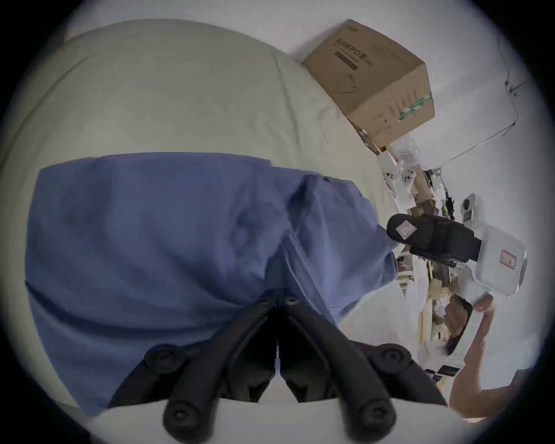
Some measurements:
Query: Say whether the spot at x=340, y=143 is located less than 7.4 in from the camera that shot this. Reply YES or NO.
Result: NO
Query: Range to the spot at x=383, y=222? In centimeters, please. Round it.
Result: 37 cm
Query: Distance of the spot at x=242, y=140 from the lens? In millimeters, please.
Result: 174 mm
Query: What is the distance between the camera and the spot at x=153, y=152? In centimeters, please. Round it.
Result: 10 cm
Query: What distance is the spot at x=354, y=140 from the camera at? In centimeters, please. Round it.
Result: 49 cm
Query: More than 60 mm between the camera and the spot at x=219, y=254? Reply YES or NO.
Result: YES
